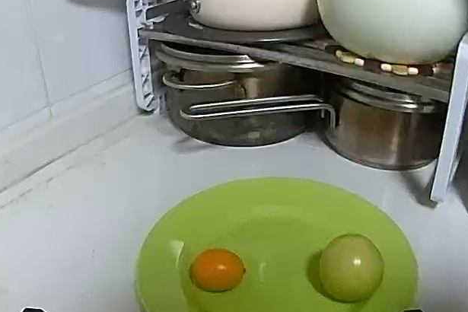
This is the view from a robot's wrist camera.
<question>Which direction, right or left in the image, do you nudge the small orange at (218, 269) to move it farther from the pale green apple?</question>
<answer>left</answer>
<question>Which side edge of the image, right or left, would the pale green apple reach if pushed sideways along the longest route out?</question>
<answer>left</answer>
